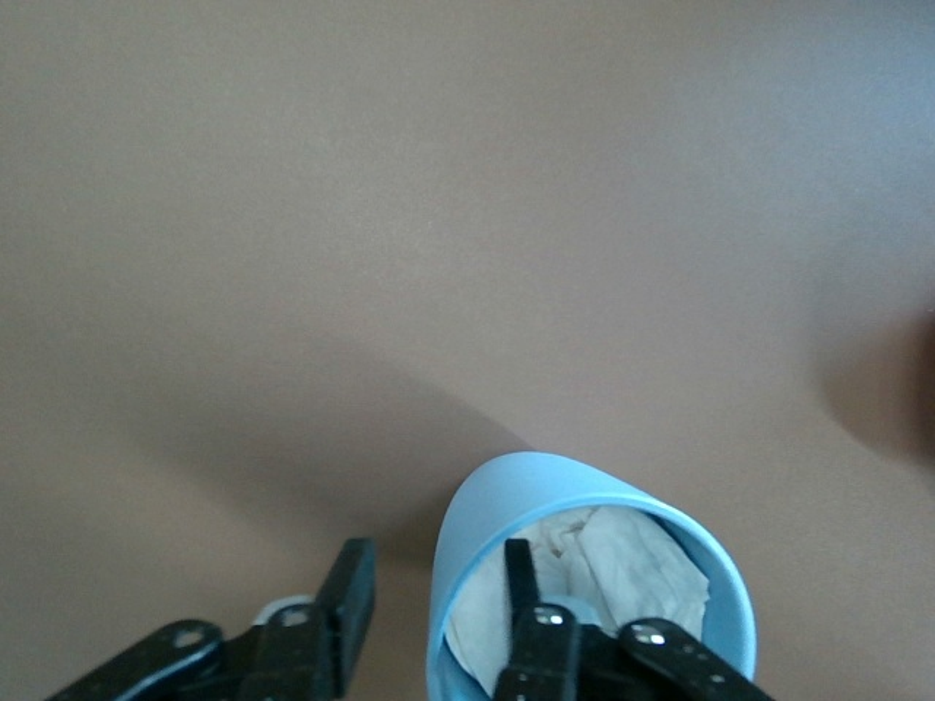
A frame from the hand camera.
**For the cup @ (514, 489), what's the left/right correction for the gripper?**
For the cup @ (514, 489): 0.023 metres right.

